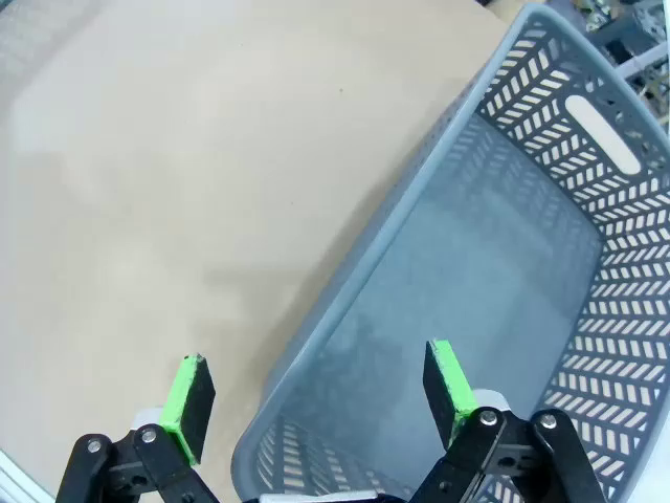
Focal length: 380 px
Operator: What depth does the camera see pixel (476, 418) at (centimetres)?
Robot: 9 centimetres
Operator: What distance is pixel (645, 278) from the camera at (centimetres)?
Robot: 24 centimetres
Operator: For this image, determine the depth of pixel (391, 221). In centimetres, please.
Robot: 14 centimetres
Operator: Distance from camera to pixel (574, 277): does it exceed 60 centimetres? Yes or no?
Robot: no
